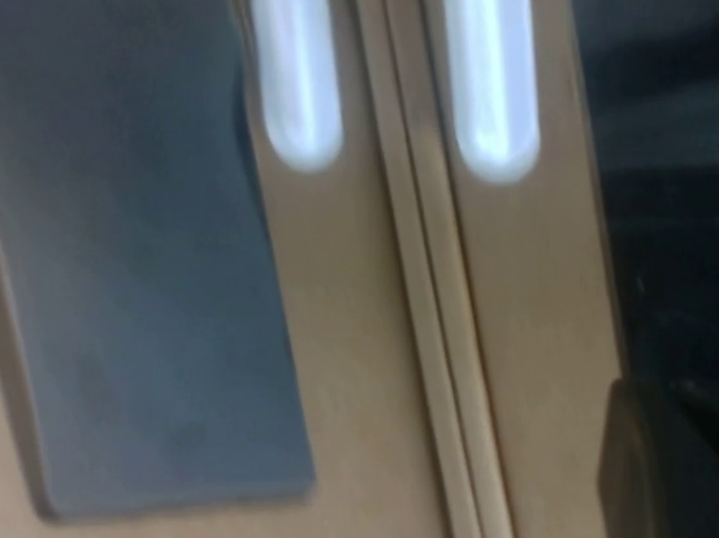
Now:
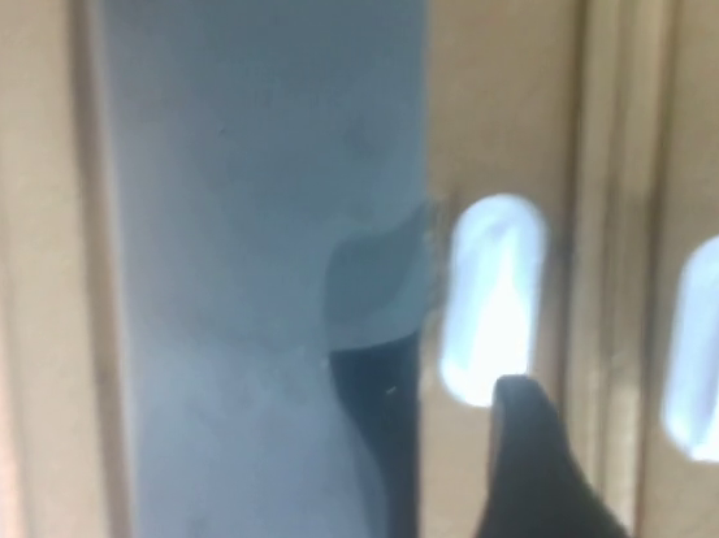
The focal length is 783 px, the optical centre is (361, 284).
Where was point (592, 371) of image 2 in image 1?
[391, 106]
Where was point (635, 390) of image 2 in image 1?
[429, 114]
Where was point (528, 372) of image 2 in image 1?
[339, 122]
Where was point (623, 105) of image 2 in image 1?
out of view
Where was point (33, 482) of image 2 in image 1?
out of view
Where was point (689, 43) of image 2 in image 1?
out of view
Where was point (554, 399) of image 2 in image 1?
[366, 143]
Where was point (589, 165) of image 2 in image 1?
out of view
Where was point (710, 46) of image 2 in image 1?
out of view
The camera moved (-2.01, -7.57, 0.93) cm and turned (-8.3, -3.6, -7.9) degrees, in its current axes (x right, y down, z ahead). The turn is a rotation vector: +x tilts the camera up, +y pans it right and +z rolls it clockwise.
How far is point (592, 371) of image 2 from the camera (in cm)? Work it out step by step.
In image 1: (391, 106)
Lens distortion: small
With the camera's turn undone = (391, 106) rotated by (8.3, 3.6, 7.9) degrees = (476, -10)
Shift in y = -10 - 371 = -381 px
Pixels from centre = -10 - 284 = -294 px
Depth = (focal length * move down - pixels from centre * move ahead) / shift = (783 * (-7.57) - (-294) * 0.93) / (-381) = (-5927.31 - (-273.42)) / (-381) = -5653.89 / (-381) = 14.8 cm
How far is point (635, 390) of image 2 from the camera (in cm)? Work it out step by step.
In image 1: (429, 114)
Lens distortion: small
With the camera's turn undone = (429, 114) rotated by (8.3, 3.6, 7.9) degrees = (515, 4)
Shift in y = 4 - 390 = -386 px
Pixels from centre = 4 - 284 = -280 px
Depth = (focal length * move down - pixels from centre * move ahead) / shift = (783 * (-7.57) - (-280) * 0.93) / (-386) = (-5927.31 - (-260.4)) / (-386) = -5666.91 / (-386) = 14.7 cm
